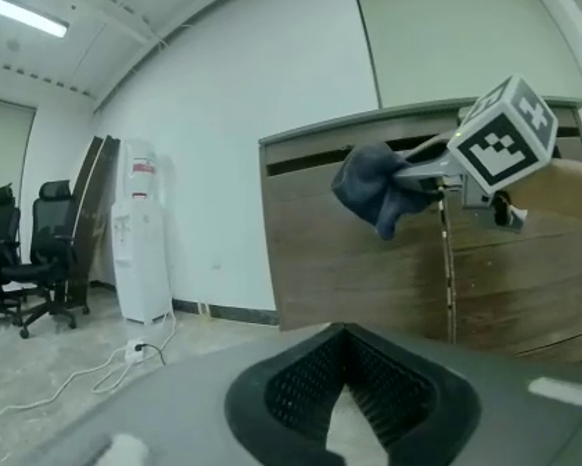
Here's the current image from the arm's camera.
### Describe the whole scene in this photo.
A wide-angle view from a gripper looks across a grey surface in a room with pale walls and a light on the ceiling. On the right, another gripper with a patterned cube on it holds a dark blue, cloth-like item in front of a brown wood-look cabinet. On the left are a white water dispenser, black office chairs and a white cable on the floor.

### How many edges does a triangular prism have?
Nine

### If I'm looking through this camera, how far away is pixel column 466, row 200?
6 inches

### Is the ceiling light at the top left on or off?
On

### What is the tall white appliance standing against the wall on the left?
A water dispenser

